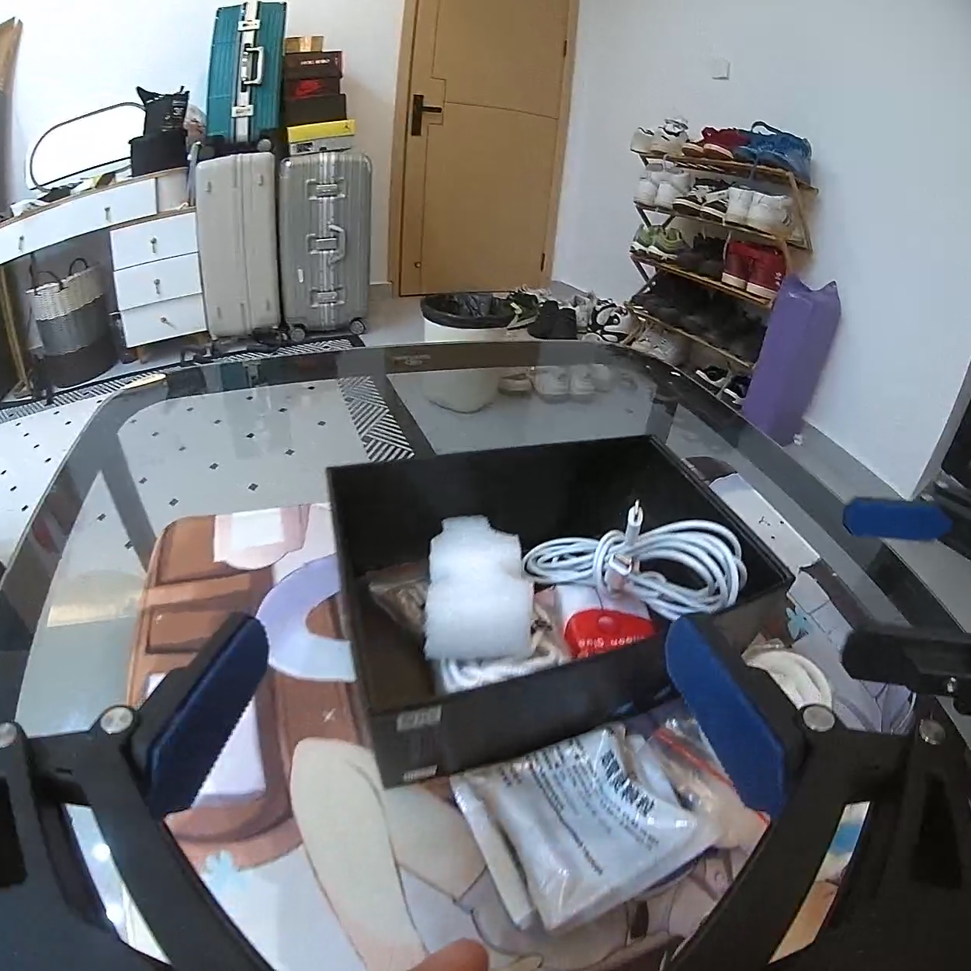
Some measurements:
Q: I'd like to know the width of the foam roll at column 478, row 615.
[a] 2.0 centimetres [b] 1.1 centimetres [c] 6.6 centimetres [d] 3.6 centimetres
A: [d] 3.6 centimetres
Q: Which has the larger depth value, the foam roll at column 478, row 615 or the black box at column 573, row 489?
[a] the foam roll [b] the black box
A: [b] the black box
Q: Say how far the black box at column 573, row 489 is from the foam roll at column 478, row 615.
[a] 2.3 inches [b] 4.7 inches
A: [b] 4.7 inches
